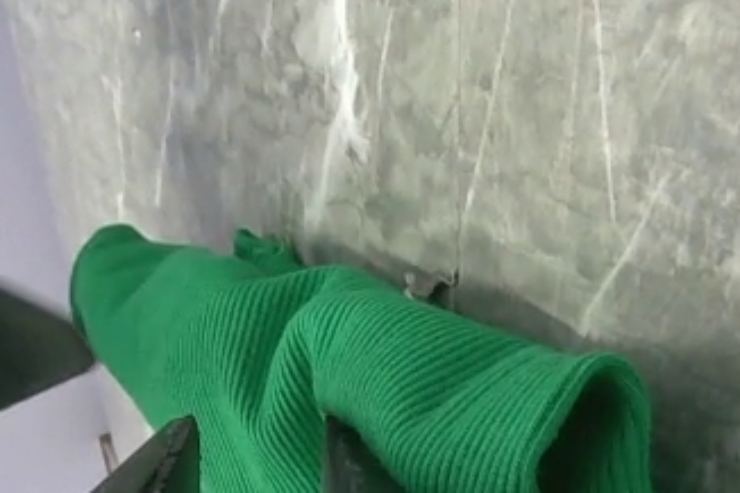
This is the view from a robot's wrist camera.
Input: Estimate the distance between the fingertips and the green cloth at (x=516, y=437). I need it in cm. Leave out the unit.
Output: 5.6
